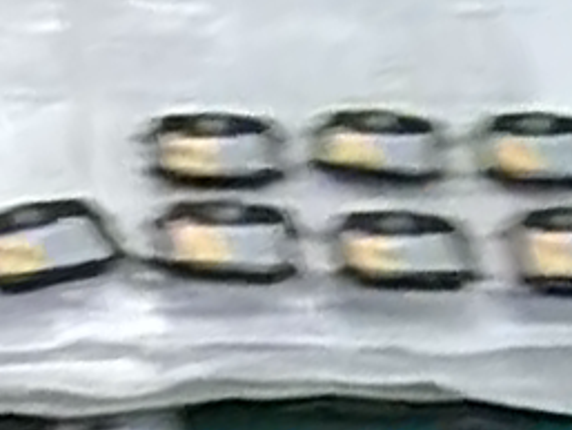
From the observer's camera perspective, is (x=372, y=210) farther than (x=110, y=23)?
No

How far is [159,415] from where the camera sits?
0.49 metres

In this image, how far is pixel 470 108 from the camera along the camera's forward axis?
55.3cm

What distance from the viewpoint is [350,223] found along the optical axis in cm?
50.9

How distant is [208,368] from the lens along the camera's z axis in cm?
48.6

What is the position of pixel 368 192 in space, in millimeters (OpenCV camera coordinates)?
(27, -7, 520)

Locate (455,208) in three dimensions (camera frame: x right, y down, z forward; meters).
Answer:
(0.055, -0.002, 0.523)

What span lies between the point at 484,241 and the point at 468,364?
0.135 feet

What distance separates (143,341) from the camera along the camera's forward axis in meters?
0.48

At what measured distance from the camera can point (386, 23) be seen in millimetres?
593

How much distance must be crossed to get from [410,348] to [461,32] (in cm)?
15.1

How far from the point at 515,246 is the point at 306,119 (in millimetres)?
89

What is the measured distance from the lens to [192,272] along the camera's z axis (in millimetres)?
483

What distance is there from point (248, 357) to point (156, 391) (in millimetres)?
29

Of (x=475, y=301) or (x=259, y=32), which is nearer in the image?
(x=475, y=301)

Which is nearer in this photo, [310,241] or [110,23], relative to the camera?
[310,241]

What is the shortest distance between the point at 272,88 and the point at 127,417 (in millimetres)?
138

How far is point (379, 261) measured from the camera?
1.625ft

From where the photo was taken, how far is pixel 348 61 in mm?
576

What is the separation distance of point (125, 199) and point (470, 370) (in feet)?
0.40

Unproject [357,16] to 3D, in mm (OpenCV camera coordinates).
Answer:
(27, -74, 594)
